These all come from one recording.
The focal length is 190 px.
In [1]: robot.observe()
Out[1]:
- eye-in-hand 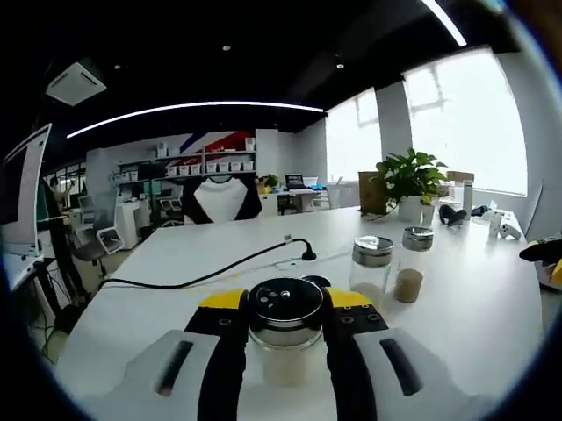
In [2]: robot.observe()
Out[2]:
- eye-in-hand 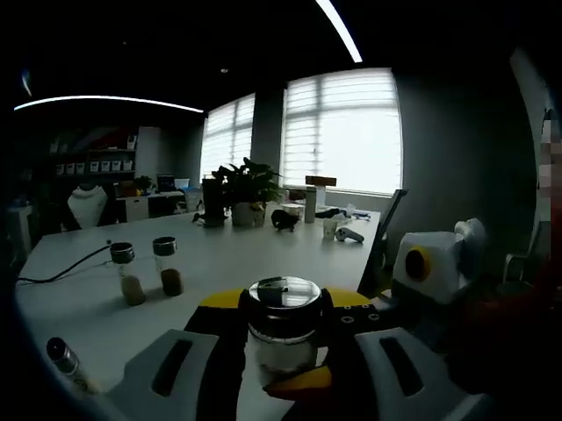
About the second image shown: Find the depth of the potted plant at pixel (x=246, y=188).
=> Around 94.6 cm
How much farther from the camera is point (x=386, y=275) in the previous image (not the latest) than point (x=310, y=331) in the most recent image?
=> 11.9 cm
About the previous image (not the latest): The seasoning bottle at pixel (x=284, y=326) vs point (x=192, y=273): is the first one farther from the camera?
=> No
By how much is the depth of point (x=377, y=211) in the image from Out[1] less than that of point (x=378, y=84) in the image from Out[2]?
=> 80.9 cm
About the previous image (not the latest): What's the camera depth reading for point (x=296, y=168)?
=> Around 524.1 cm
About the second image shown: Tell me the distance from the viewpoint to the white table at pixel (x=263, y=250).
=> Around 64.4 cm
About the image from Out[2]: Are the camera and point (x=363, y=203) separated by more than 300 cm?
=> No
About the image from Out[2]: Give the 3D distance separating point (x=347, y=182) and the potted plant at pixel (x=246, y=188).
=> Around 164.0 cm
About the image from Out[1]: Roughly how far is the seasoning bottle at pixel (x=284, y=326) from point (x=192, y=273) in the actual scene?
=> Around 38.0 cm
